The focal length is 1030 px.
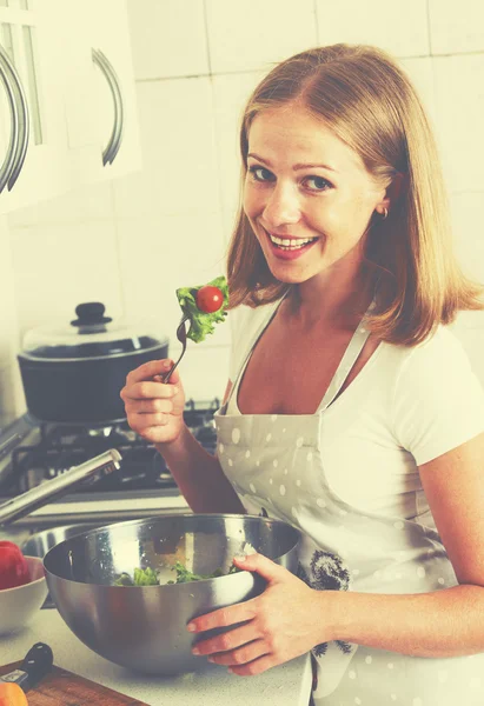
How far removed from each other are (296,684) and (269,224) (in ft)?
1.79

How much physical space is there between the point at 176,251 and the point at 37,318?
366mm

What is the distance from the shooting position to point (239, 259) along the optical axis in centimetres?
157

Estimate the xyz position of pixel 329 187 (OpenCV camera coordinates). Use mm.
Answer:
(105, -200, 1243)

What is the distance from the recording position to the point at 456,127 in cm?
228

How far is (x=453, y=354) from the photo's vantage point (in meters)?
1.26

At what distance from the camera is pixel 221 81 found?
91.0 inches

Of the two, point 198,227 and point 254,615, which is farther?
point 198,227

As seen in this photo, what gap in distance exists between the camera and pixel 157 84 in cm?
231

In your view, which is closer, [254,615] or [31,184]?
[254,615]

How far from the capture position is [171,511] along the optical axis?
5.98 feet

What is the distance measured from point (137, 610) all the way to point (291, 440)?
1.10ft

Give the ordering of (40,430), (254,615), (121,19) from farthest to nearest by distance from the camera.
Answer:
(40,430) > (121,19) > (254,615)

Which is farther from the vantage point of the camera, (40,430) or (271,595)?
(40,430)

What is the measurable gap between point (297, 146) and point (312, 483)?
42 cm

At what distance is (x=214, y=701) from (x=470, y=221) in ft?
4.81

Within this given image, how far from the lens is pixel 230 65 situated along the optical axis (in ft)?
7.55

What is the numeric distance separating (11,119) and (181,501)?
86 centimetres

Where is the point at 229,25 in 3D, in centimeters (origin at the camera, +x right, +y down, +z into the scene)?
(-3, -73, 229)

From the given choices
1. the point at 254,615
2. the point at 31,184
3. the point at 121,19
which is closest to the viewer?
the point at 254,615

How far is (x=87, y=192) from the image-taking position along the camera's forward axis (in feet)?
7.75

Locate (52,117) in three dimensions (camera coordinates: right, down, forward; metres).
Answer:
(-0.27, -0.33, 1.44)

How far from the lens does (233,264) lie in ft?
5.20
